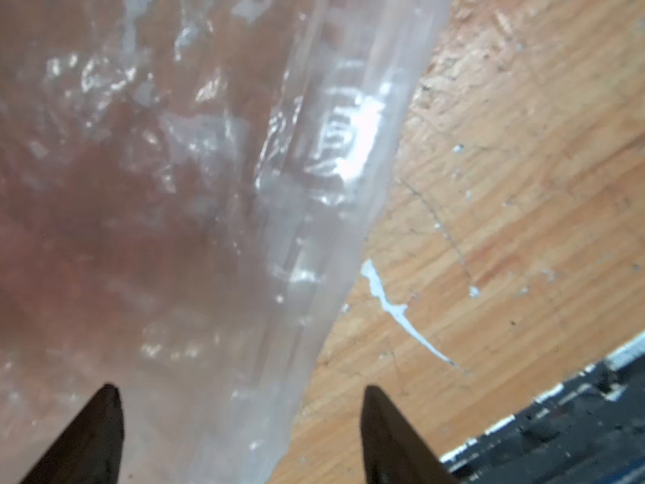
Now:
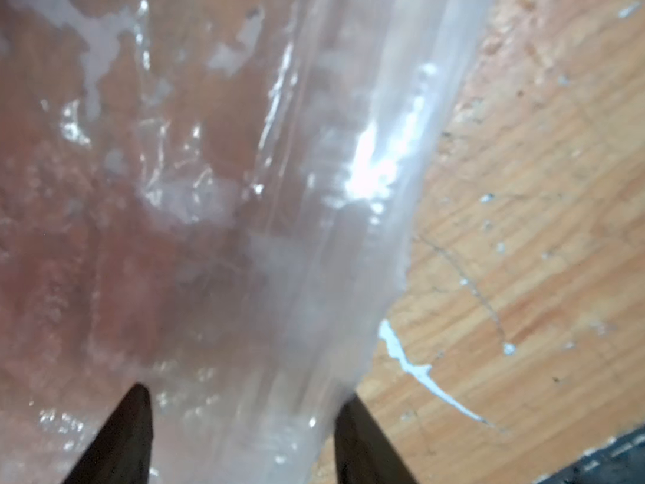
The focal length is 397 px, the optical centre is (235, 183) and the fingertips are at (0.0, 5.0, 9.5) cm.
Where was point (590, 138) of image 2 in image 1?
[541, 100]
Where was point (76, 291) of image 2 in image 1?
[94, 221]
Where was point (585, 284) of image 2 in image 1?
[537, 233]
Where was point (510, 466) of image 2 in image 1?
[473, 409]
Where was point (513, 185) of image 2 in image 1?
[479, 138]
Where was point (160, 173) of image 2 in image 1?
[183, 108]
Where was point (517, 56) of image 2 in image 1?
[485, 25]
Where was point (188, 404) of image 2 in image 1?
[188, 343]
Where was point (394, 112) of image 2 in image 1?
[382, 64]
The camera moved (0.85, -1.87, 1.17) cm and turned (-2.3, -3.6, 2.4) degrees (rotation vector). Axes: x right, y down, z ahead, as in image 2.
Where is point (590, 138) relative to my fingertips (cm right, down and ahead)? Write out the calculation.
Same point in image 1: (541, 100)
Lens distortion: small
Corrected for the turn = (541, 100) rotated by (2.3, 3.6, -2.4) degrees = (582, 64)
Parallax in y = 64 - 138 = -74 px
Pixels from centre = 64 - 183 = -119 px
Depth = (focal length × move down - pixels from centre × move ahead) / parallax = (397 × (-1.87) - (-119) × 1.17) / (-74) = (-742.39 - (-139.23)) / (-74) = -603.16 / (-74) = 8.2 cm
Right of the camera = (x - centre x) × depth / focal length = (590 - 235) × 8.2 / 397 = 7.3 cm
Down from the camera = (y - centre y) × depth / focal length = (138 - 183) × 8.2 / 397 = -0.9 cm
From the fingertips = (right, down, depth) - fingertips = (7.3, -0.9, 8.2) - (0.0, 5.0, 9.5) = (7.3, -5.9, -1.3) cm
Between the fingers? no
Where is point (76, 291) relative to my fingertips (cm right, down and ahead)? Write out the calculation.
Same point in image 1: (94, 221)
Lens distortion: small
Corrected for the turn = (94, 221) rotated by (2.3, 3.6, -2.4) degrees = (123, 210)
Parallax in y = 210 - 291 = -81 px
Pixels from centre = 210 - 183 = 27 px
Depth = (focal length × move down - pixels from centre × move ahead) / parallax = (397 × (-1.87) - 27 × 1.17) / (-81) = (-742.39 - 31.59) / (-81) = -773.98 / (-81) = 9.6 cm
Right of the camera ≈ -3.8 cm
Down from the camera ≈ 2.4 cm
From the fingertips = (right, down, depth) - fingertips = (-3.8, 2.4, 9.6) - (0.0, 5.0, 9.5) = (-3.8, -2.6, 0.1) cm
Between the fingers? no
